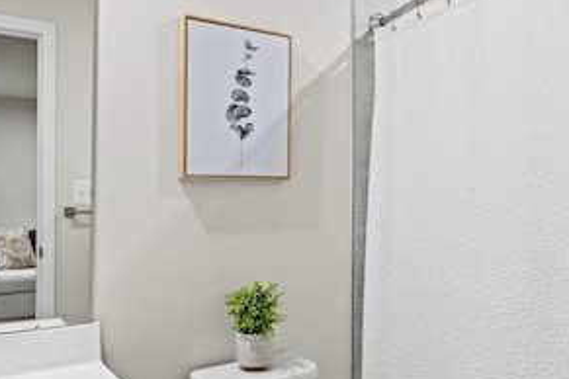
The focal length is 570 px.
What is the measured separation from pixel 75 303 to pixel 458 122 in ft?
3.89

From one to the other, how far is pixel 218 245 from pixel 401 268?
0.60 metres

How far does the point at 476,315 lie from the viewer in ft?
5.16

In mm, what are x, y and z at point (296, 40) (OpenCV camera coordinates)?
(40, -507, 1927)

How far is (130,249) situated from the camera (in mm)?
1606

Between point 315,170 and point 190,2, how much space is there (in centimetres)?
69

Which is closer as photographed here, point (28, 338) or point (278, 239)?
point (28, 338)

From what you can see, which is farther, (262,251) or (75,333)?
(262,251)

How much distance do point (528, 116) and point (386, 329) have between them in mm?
851

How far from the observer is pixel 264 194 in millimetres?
1869

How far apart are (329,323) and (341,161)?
0.58 meters

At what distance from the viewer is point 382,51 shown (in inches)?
77.4

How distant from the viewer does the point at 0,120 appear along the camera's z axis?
1446 millimetres

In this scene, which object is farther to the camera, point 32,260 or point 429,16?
point 429,16

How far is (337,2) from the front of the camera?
2.03 meters

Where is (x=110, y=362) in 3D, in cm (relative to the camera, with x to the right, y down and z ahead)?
(-49, 49, 158)

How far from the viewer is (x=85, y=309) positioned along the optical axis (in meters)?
1.53

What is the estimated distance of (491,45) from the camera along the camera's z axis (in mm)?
1548

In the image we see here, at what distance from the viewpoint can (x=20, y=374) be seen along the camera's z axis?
4.68 ft

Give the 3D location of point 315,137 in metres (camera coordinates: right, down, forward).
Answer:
(0.11, -0.18, 1.99)

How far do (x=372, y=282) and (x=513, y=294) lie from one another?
575 millimetres
